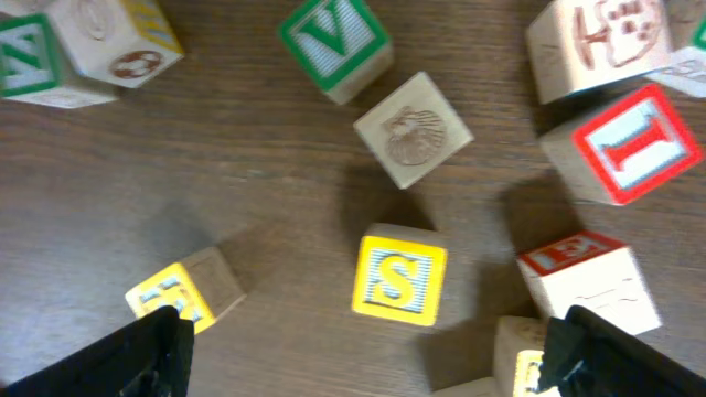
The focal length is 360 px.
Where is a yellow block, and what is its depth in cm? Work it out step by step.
Location: (400, 265)
Opposite edges: (358, 272), (440, 288)
Apparent size = √((440 - 358)² + (288 - 272)²) = 84 px
True size ≈ 3.1 cm
Distance = focal length · true size / apparent size = 360 · 3.1 / 84 = 13.3 cm
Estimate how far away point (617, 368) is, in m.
0.069
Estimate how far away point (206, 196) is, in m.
0.177
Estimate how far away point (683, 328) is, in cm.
15.0
